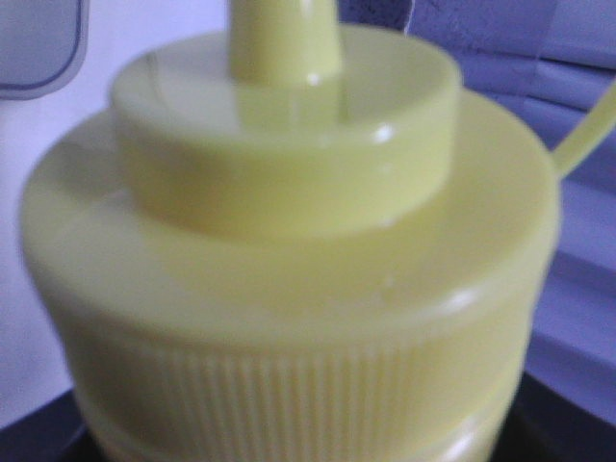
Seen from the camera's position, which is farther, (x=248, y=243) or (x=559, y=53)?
(x=559, y=53)

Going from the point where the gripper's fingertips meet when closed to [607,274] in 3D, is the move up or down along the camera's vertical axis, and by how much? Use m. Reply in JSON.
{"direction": "down", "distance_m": 0.062}

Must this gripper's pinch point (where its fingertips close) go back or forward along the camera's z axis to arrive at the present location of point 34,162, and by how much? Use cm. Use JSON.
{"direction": "forward", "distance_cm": 9.0}

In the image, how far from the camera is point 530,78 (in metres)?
0.768

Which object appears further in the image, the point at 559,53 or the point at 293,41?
the point at 559,53

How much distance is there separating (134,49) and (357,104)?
0.616 ft

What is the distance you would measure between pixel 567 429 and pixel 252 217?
0.129ft

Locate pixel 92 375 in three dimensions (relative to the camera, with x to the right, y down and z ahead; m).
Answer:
(-0.021, 0.016, 0.048)

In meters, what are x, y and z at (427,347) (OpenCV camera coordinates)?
(0.014, 0.014, 0.052)

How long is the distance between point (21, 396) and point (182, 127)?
238 millimetres

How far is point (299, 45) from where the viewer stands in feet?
0.228

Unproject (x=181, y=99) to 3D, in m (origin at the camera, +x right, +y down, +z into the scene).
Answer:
(-0.019, -0.019, 0.074)

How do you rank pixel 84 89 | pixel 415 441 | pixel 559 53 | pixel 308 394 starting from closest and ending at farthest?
1. pixel 308 394
2. pixel 415 441
3. pixel 84 89
4. pixel 559 53

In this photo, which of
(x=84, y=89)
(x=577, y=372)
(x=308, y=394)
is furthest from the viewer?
(x=577, y=372)

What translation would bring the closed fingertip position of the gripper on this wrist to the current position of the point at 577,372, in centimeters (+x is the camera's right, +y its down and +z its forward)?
(48.5, 24.2, 74.1)

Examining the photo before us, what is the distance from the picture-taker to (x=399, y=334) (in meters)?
0.051

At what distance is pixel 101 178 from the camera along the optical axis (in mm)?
80

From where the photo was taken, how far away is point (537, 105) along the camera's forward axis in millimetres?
802

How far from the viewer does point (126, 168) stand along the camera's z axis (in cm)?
7.0

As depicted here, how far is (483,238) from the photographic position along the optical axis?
0.108m

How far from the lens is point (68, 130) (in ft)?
0.690

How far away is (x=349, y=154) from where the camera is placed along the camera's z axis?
65mm

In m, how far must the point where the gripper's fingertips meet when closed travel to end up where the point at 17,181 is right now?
0.160

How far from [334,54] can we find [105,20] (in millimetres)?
174

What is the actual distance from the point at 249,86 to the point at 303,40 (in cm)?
1.0

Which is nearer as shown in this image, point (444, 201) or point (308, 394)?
point (308, 394)
